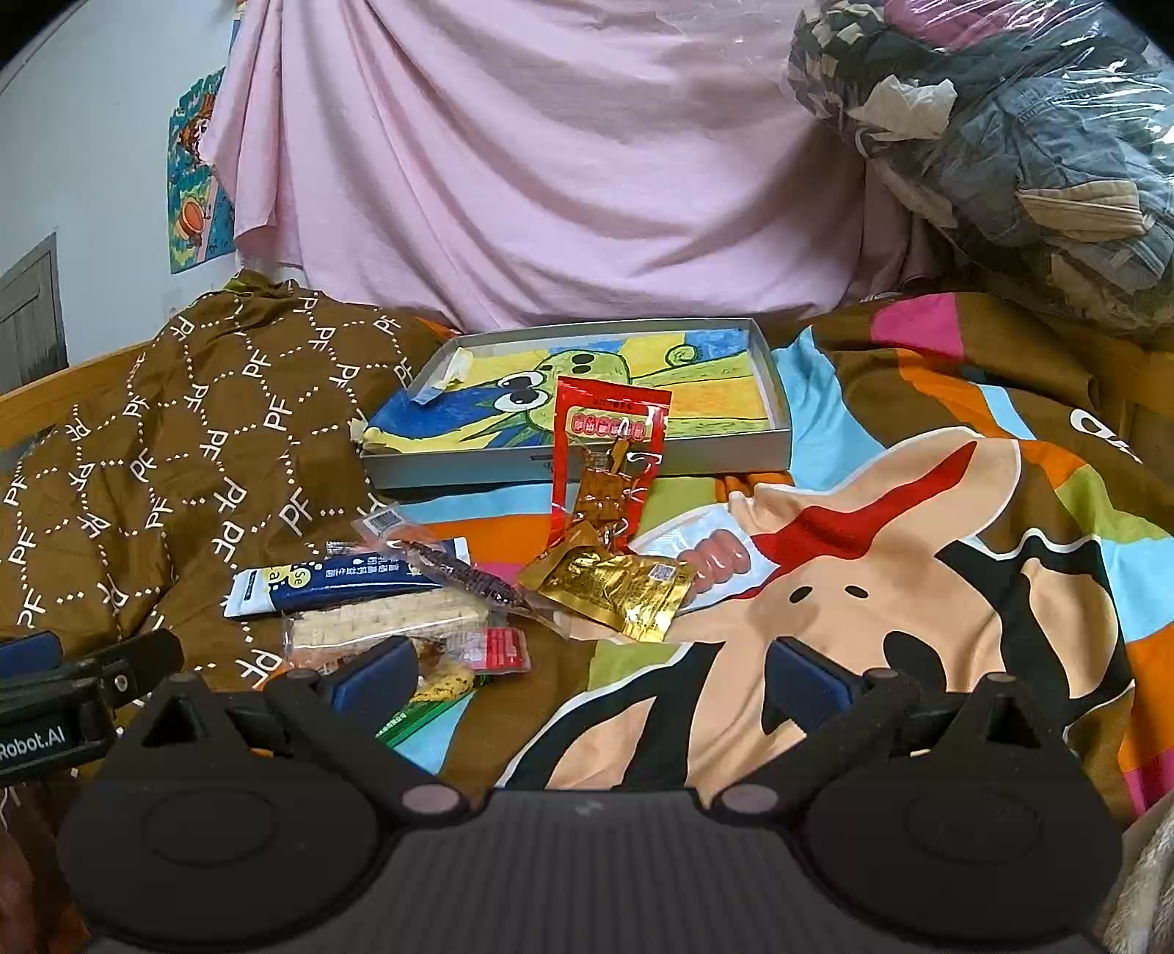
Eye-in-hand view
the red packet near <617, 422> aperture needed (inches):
2.8
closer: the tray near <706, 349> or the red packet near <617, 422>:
red packet
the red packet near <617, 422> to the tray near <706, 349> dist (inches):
9.0
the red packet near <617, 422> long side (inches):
4.2
